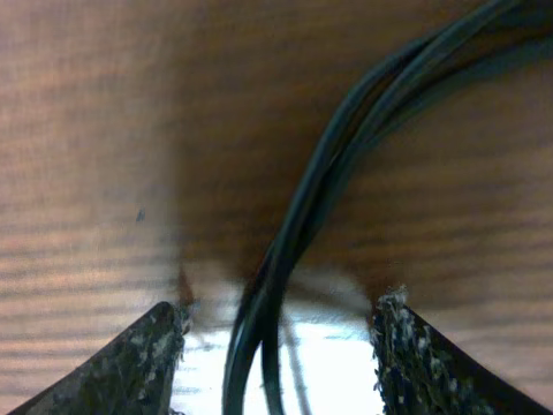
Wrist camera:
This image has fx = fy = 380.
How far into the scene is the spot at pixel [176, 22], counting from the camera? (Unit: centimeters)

9.2 centimeters.

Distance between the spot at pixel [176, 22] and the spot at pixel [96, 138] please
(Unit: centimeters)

3.7 centimeters.

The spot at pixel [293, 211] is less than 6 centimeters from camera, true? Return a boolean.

False

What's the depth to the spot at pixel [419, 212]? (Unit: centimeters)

9.7 centimeters.

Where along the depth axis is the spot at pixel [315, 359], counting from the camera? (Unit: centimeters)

10.8 centimeters.

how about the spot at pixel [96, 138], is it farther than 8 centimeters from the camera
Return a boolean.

True

